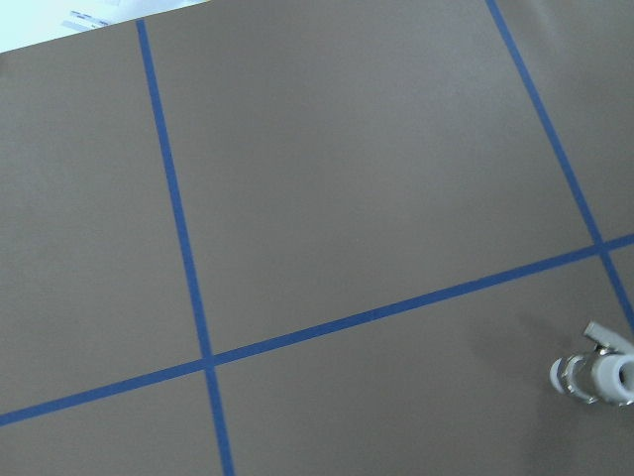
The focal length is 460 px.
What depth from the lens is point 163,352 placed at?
1.444 feet

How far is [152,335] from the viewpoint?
17.47 inches

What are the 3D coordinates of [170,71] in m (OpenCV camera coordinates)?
(-0.163, -0.188, 0.514)

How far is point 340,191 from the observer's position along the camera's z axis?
0.48 meters

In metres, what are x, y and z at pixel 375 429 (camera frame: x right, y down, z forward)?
(0.054, 0.175, 0.423)

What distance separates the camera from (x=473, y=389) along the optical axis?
432mm

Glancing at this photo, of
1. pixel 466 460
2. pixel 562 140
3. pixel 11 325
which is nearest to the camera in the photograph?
pixel 466 460

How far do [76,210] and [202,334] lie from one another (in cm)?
18.6

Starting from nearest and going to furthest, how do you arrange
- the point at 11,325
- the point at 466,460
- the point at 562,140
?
the point at 466,460 → the point at 11,325 → the point at 562,140

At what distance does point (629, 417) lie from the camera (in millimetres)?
425

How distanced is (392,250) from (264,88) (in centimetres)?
22.7

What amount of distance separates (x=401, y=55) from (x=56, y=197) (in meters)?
0.40

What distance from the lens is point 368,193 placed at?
1.574ft

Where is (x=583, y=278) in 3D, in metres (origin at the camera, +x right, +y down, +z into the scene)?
(0.267, 0.038, 0.458)

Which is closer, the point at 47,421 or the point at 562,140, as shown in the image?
the point at 47,421

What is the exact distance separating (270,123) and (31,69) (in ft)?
0.92

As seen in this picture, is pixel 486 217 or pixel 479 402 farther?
pixel 486 217

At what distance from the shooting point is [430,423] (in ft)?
1.39

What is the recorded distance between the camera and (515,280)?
1.503ft

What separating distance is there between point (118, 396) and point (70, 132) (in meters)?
0.28

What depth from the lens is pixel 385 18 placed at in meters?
0.53

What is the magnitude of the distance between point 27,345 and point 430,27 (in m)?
0.54

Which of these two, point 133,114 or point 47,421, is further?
point 133,114
